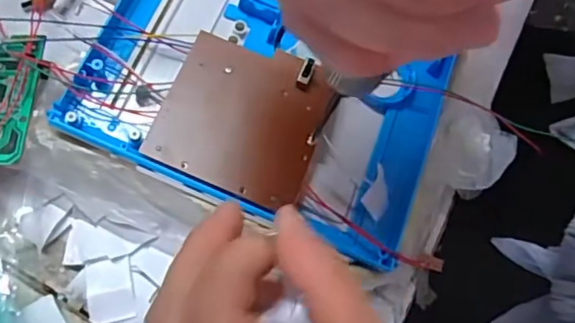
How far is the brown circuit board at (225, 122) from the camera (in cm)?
25.8
